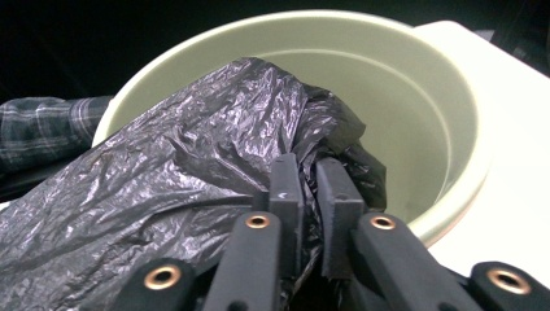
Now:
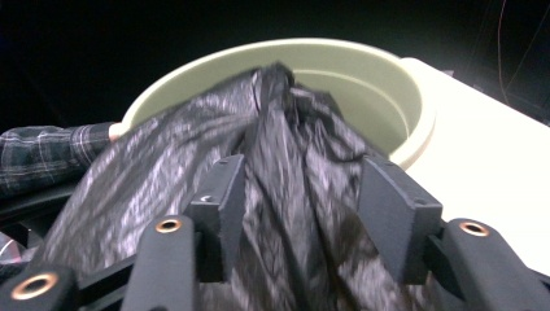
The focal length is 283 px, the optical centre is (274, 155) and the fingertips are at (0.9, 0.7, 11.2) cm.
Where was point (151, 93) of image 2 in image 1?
[147, 73]
